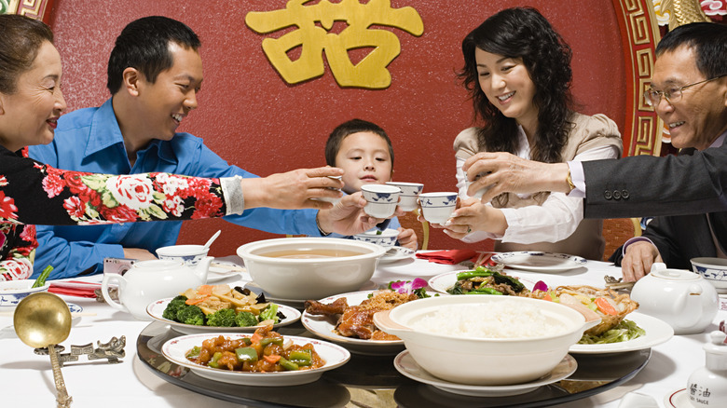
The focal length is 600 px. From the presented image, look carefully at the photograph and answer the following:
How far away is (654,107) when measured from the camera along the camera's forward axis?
2268mm

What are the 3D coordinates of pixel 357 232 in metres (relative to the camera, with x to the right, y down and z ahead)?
(-0.02, 0.10, 2.13)

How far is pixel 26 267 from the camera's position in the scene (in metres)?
1.81

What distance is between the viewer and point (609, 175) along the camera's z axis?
1.67 m

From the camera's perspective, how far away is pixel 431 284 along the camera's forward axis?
1596 millimetres

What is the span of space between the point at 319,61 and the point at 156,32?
72.5 inches

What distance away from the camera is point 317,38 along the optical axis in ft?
13.6

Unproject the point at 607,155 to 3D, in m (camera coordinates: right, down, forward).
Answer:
(1.10, -0.22, 2.69)

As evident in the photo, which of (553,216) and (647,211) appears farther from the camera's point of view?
(553,216)

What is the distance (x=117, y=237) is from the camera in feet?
7.80

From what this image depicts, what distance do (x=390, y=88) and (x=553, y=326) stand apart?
11.6 feet

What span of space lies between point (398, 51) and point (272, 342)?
3.54m

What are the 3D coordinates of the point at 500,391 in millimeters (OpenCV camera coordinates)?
(198, 272, 861)

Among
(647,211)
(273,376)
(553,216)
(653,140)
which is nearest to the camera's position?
(273,376)

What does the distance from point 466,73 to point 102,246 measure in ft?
6.47

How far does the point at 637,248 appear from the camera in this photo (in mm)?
1889

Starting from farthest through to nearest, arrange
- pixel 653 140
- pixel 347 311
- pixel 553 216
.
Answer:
1. pixel 653 140
2. pixel 553 216
3. pixel 347 311

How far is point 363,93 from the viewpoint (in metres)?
4.27

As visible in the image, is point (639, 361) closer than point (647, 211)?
Yes

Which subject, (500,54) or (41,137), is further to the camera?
(500,54)

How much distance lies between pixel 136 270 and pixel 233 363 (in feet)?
1.89

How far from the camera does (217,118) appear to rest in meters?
4.20

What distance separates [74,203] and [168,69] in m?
1.03
